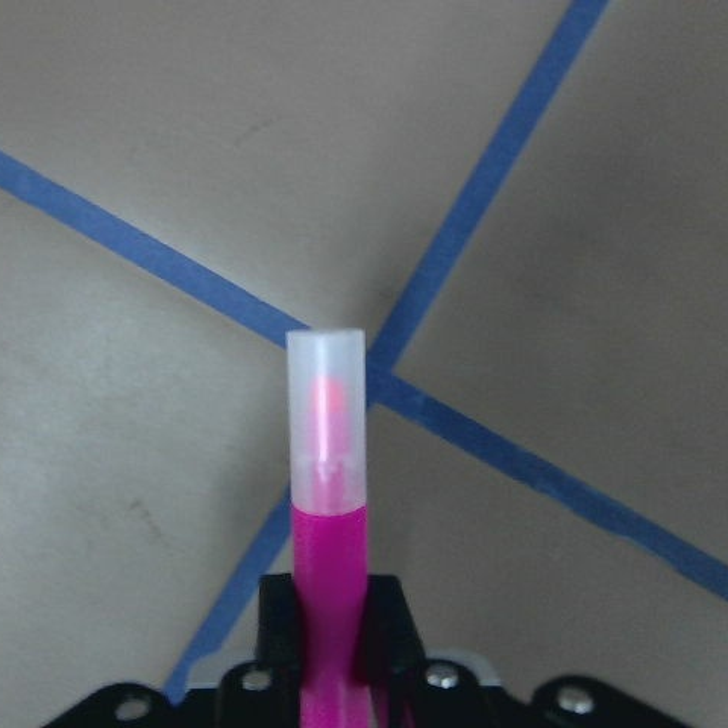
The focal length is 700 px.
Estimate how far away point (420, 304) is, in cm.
22.6
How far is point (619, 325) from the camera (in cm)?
22.8
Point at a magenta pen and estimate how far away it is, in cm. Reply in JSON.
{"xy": [325, 360], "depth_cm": 14.2}
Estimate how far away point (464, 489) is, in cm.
23.4
